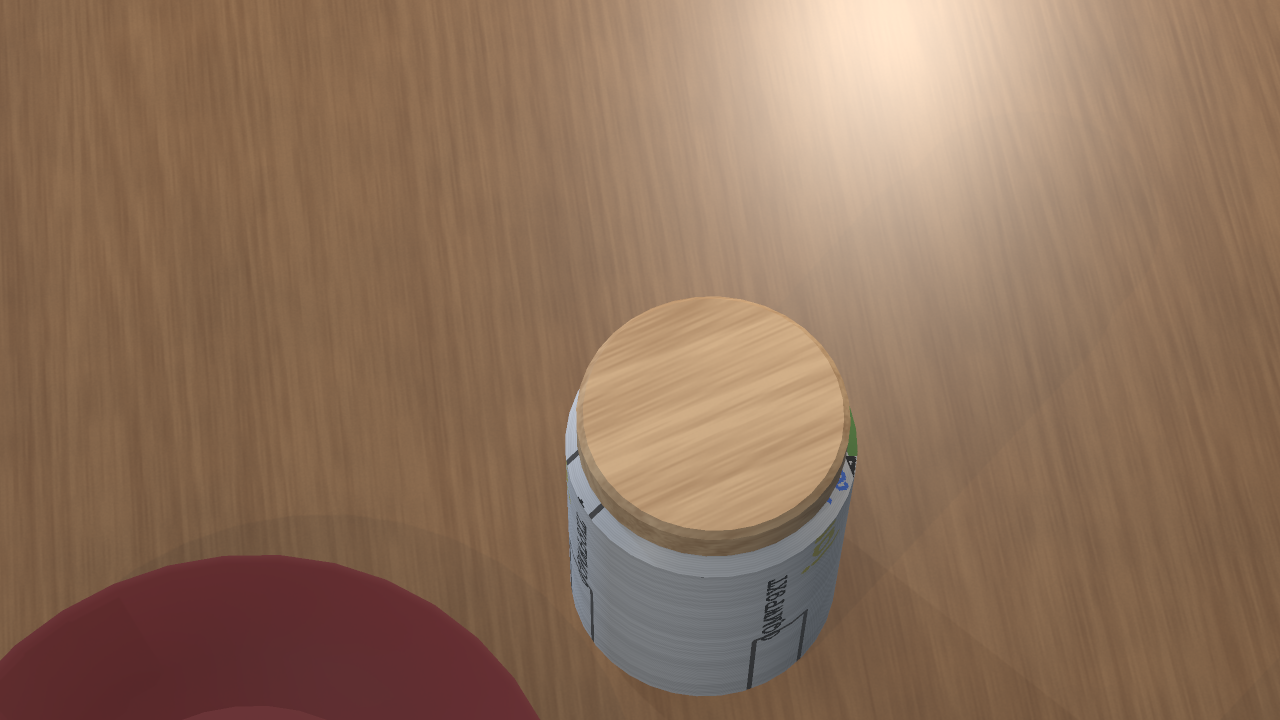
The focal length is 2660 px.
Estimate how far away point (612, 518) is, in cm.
76.8
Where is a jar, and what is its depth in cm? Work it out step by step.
Pixel: (708, 494)
Edges: (567, 500), (851, 492)
Apparent size = √((851 − 567)² + (500 − 492)²) = 284 px
Physical size ≈ 8.3 cm
Depth = focal length × physical size / apparent size = 2660 × 8.3 / 284 = 77.7 cm
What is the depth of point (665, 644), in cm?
81.3
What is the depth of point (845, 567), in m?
0.873
